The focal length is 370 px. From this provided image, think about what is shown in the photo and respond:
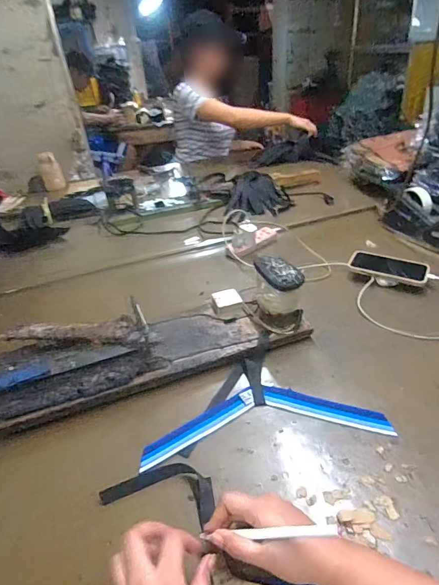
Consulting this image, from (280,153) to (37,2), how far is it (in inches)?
42.88

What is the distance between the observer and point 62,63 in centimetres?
152.1

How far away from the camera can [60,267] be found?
0.992 metres

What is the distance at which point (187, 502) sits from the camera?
435mm

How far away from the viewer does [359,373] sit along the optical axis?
0.573 meters

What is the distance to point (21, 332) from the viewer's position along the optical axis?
627mm

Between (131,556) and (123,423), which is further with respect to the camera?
(123,423)

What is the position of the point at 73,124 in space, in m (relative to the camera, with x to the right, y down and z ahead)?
(-0.636, -0.735, 1.634)

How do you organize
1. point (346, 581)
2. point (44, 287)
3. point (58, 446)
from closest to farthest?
point (346, 581)
point (58, 446)
point (44, 287)

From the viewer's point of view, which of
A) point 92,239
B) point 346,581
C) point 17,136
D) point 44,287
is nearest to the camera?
point 346,581

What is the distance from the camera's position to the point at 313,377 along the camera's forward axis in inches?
22.86

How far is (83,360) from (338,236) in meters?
0.733

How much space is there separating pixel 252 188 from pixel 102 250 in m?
0.509

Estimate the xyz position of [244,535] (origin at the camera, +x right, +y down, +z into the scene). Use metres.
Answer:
(0.024, 0.236, 0.356)

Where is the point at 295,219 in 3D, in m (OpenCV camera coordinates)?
(0.234, -0.226, 1.134)

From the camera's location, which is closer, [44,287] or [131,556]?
[131,556]

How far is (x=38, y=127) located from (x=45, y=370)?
1403mm

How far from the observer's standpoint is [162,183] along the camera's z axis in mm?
1501

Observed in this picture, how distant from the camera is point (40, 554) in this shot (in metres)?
0.418

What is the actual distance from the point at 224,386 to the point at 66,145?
150.2cm

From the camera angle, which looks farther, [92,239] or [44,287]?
[92,239]

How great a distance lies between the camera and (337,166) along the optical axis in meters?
1.583

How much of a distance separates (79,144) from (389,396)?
5.423 ft
